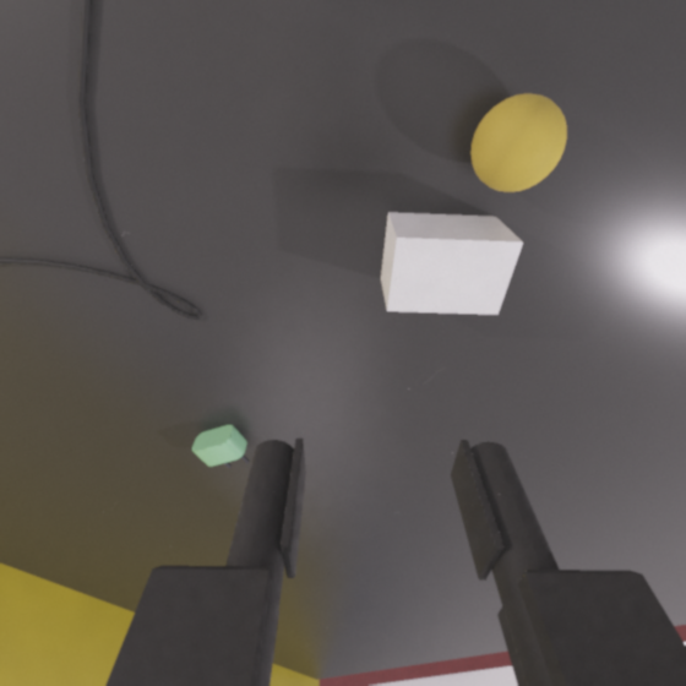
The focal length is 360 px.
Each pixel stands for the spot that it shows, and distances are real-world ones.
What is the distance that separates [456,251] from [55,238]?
0.230 m

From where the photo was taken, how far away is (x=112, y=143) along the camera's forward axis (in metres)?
0.184

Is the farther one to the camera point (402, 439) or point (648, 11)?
point (402, 439)

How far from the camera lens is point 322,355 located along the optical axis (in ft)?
0.882

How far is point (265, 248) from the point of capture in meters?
0.218

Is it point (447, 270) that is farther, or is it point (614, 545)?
point (614, 545)

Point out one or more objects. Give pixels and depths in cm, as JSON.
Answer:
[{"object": "block", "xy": [447, 262], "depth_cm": 18.2}, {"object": "ball", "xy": [518, 142], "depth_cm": 15.1}, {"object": "plug", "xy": [221, 446], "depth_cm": 29.9}]

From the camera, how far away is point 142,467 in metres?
0.352

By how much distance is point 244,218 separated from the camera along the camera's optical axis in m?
0.207

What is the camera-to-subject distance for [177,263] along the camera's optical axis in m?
0.224

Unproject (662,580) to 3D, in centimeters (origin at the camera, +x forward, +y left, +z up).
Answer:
(52.4, -46.3, -34.4)

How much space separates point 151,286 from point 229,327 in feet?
0.180

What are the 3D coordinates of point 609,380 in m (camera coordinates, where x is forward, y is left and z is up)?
(0.285, -0.211, -0.030)

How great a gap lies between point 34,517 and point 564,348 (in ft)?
1.856

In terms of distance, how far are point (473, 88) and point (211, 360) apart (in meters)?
0.232

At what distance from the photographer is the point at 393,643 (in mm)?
705

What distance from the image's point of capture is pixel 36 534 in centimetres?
43.3

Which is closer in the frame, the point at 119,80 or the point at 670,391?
the point at 119,80
